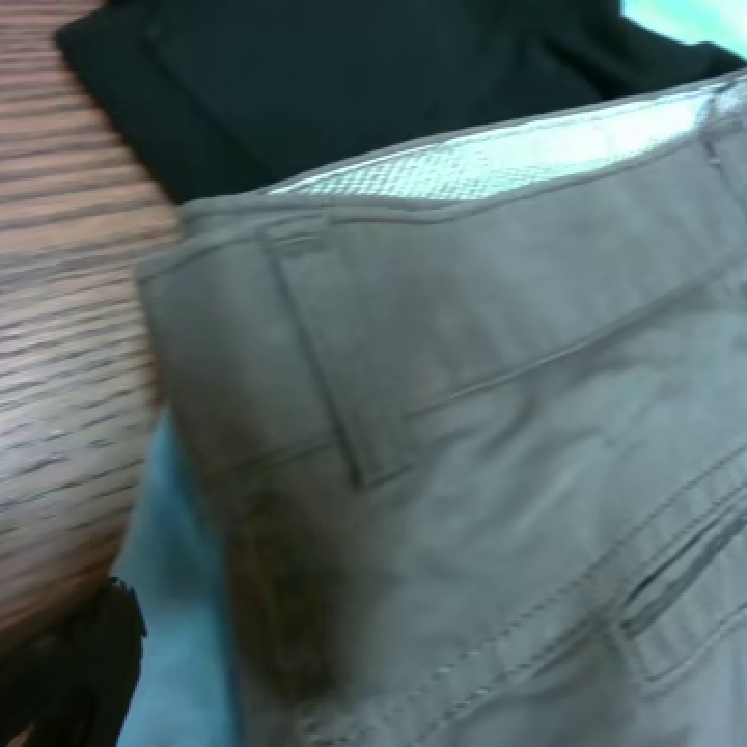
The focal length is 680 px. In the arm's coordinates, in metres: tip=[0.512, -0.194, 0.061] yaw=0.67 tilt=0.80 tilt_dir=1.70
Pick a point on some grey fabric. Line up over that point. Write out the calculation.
Grey fabric: pixel (571, 397)
Spot straight below the gripper: (391, 604)
Offset right in the image ≈ 0.041 m
Offset up in the image ≈ 0.039 m
Image right, in the arm's axes = (cos(yaw), sin(yaw)) = (cos(0.67), sin(0.67)) = (0.784, 0.621)
Image up, in the arm's axes = (-sin(yaw), cos(yaw)) = (-0.621, 0.784)
Move = offset right × image right + offset up × image up = 0.041 × (0.784, 0.621) + 0.039 × (-0.621, 0.784) = (0.008, 0.056) m
New position = tip + move = (0.512, -0.194) + (0.008, 0.056) = (0.520, -0.138) m
Length of the move = √(0.008² + 0.056²) = 0.057 m
Lined up already (within 0.02 m)? 0.057 ≥ 0.02, so no
